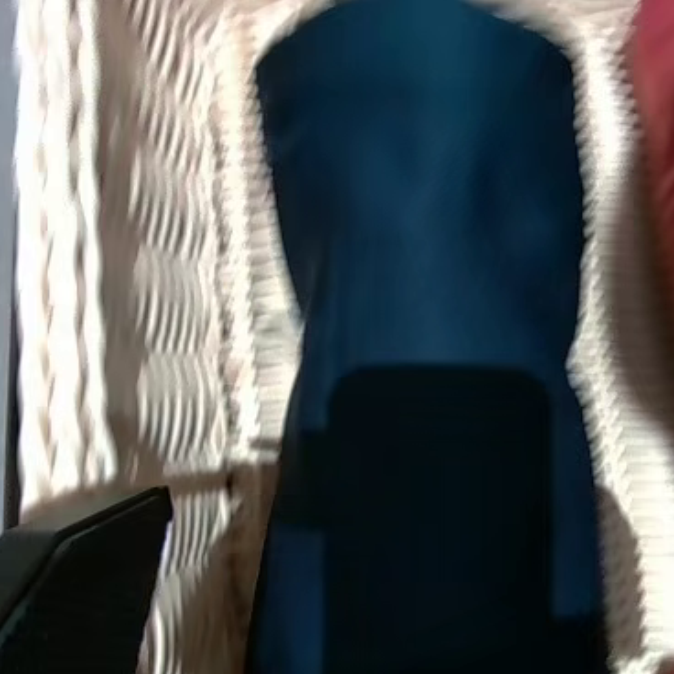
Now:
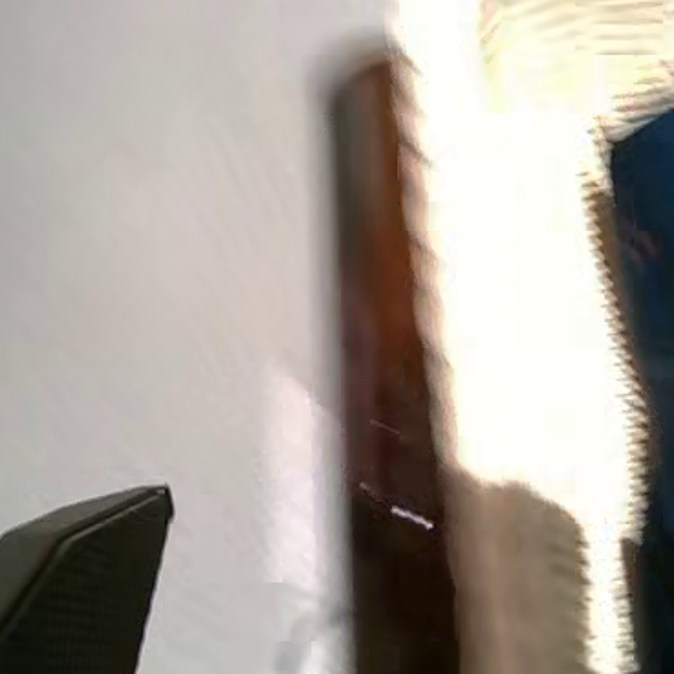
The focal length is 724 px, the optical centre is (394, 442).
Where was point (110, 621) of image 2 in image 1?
on the gripper
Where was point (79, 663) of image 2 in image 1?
on the gripper
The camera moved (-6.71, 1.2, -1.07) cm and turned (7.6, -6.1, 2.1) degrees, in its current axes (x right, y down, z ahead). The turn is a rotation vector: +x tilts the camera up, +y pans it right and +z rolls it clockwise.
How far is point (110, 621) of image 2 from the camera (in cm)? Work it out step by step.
In image 1: it moves with the camera, so can't triangulate
Depth ≈ 8.8 cm
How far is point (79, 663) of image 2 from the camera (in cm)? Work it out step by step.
In image 1: it moves with the camera, so can't triangulate
Depth ≈ 8.0 cm
